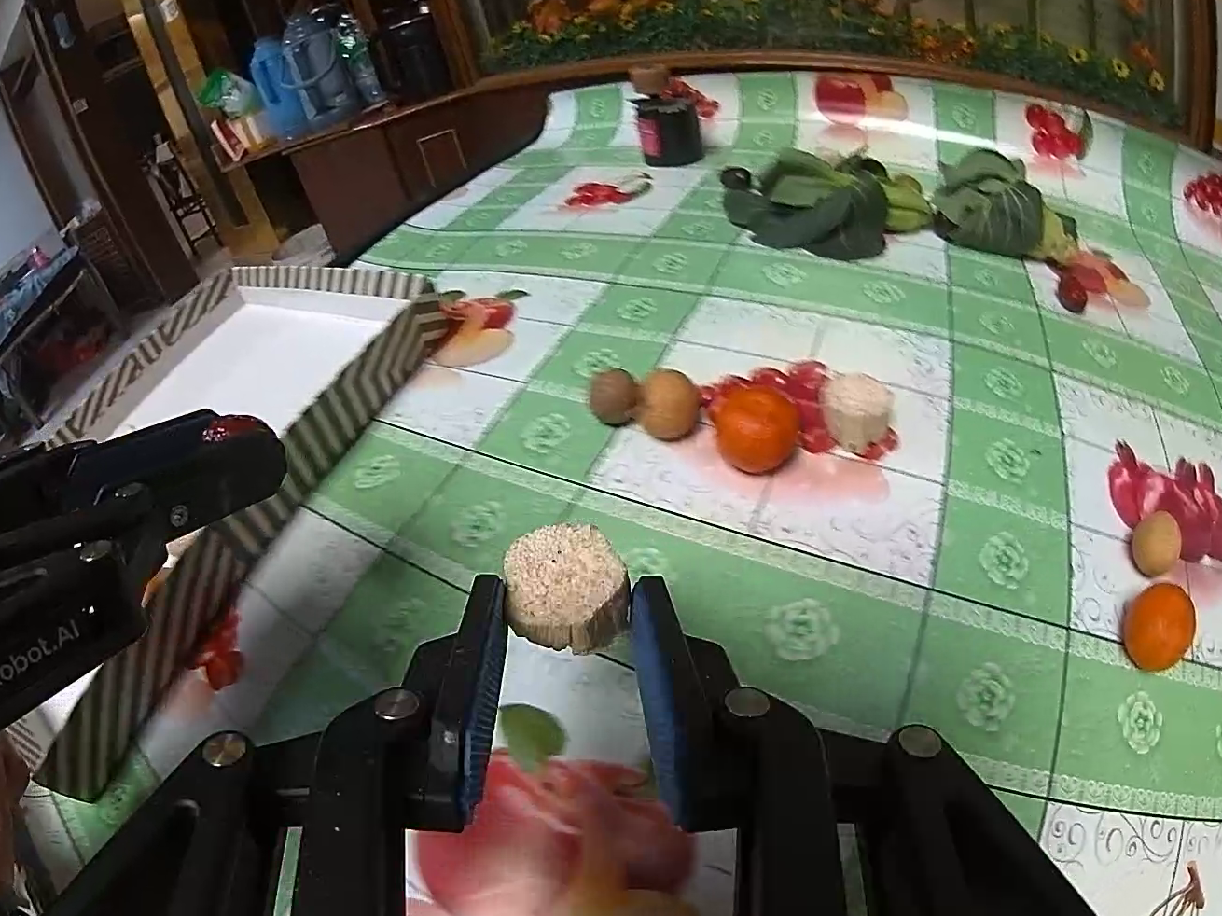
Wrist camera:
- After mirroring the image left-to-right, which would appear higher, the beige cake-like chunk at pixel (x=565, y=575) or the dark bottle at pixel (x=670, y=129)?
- The dark bottle
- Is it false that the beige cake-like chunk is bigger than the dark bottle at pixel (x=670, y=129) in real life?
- Yes
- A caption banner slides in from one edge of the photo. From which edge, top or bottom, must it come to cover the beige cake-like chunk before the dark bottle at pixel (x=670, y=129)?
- Bottom
